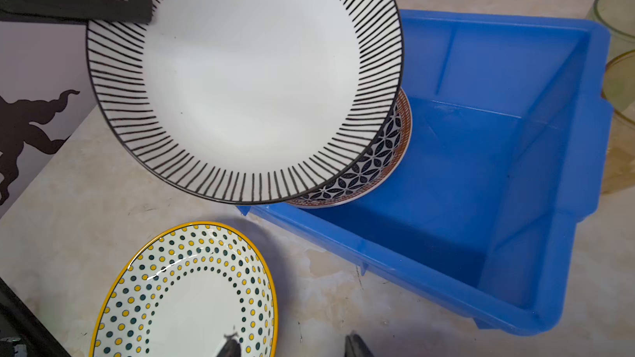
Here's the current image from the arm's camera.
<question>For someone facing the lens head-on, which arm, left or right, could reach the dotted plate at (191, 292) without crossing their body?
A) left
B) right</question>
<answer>B</answer>
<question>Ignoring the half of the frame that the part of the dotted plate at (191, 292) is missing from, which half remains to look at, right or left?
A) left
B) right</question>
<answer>A</answer>
